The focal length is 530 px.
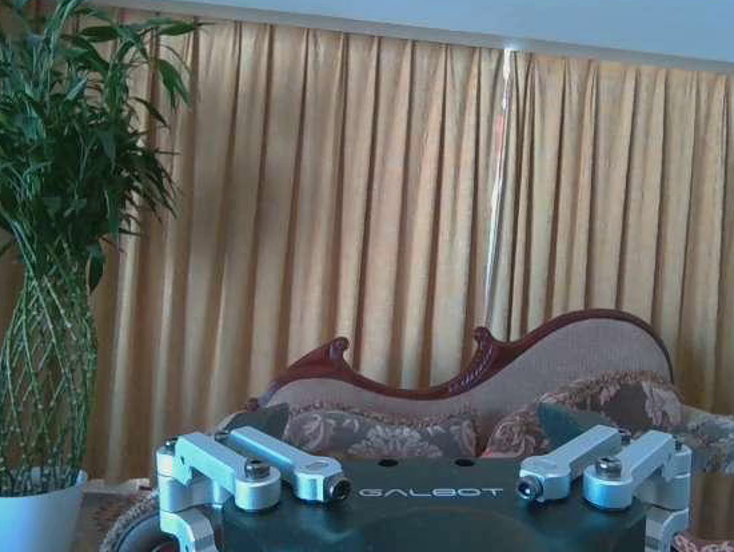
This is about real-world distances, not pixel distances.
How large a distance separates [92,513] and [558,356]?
7.080 ft

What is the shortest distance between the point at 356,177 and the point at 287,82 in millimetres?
576

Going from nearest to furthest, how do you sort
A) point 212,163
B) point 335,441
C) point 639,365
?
point 335,441
point 639,365
point 212,163

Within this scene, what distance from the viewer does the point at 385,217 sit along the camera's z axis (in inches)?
103.16

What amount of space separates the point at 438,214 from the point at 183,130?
4.292ft

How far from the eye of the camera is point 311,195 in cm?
262.5

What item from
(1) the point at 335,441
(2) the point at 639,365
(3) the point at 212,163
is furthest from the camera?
(3) the point at 212,163

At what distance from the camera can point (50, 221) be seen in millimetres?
1838

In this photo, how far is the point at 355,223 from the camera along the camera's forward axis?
2617 millimetres

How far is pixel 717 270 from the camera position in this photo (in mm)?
2691

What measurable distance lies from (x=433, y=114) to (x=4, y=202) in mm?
1851

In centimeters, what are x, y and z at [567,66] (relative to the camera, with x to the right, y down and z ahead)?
(104.8, -109.3, 272.3)

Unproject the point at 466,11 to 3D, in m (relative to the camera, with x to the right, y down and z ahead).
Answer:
(0.418, -1.108, 2.214)

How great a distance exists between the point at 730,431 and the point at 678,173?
5.091 ft

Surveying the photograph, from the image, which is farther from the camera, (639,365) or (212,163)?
(212,163)

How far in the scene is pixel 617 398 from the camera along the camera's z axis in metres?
1.807

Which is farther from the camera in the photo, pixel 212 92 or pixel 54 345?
pixel 212 92

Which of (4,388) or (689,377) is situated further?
(689,377)

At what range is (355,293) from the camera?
260.9 centimetres

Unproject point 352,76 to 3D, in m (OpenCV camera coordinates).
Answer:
(-0.068, -0.988, 2.646)

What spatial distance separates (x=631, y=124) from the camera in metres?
2.726

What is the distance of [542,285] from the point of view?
2.687 metres

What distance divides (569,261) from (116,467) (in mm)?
2465
